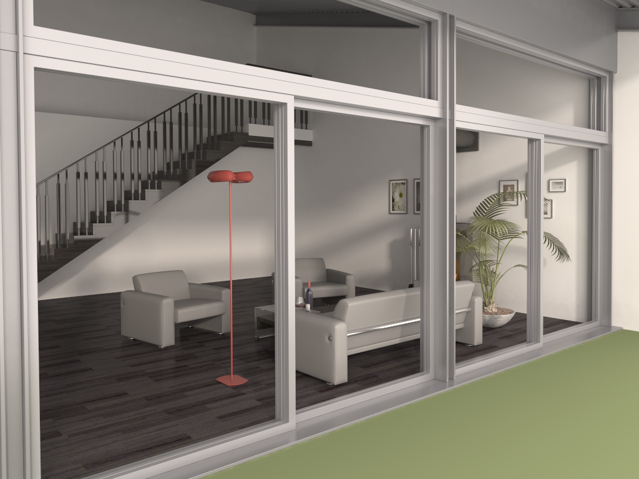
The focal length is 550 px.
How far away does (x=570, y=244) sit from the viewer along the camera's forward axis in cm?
711

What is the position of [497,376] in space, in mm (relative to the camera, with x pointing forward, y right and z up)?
(4828, 1556, -1383)

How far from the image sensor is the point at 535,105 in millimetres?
7433

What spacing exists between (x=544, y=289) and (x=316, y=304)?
321 cm

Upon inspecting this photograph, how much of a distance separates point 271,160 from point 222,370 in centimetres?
712

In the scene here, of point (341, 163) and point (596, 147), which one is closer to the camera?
point (596, 147)

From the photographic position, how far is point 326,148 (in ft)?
35.3

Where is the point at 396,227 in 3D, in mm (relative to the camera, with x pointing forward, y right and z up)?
(9392, 1309, -167)

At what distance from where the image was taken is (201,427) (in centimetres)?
374

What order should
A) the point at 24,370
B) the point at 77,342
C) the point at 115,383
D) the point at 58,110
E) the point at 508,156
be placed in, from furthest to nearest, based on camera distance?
the point at 58,110
the point at 508,156
the point at 77,342
the point at 115,383
the point at 24,370

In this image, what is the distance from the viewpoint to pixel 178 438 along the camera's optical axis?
356 cm

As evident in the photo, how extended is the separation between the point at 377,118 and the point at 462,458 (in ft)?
7.92

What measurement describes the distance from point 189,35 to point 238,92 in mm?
8999

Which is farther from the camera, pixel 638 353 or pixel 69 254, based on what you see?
pixel 69 254

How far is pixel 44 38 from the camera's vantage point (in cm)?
264

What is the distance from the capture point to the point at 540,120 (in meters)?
5.60

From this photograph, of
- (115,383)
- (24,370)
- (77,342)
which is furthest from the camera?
(77,342)

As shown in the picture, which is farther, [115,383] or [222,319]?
[222,319]

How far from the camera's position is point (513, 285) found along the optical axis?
773 cm

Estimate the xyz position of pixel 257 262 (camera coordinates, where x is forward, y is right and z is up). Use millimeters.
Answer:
(11484, -1290, -930)

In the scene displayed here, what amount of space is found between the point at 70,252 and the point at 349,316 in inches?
209

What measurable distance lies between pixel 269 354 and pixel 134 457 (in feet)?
7.68

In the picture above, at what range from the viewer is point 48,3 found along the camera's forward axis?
385 inches
